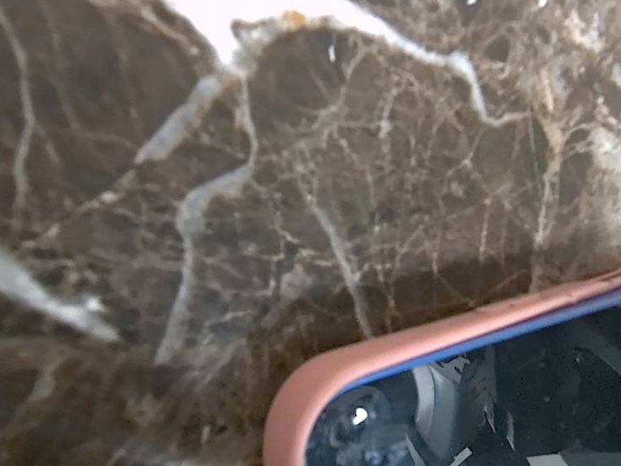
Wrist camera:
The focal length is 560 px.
Looking at this photo, what's the depth of the spot at pixel (468, 247) in cm? Spell it out.
twelve centimetres
Find the distance between the spot at pixel (82, 48) and the spot at pixel (287, 107). Measure in cm. Spell it out.
three centimetres
Say the depth of the spot at pixel (22, 259). Measure in cm. Spell it out.
eight centimetres
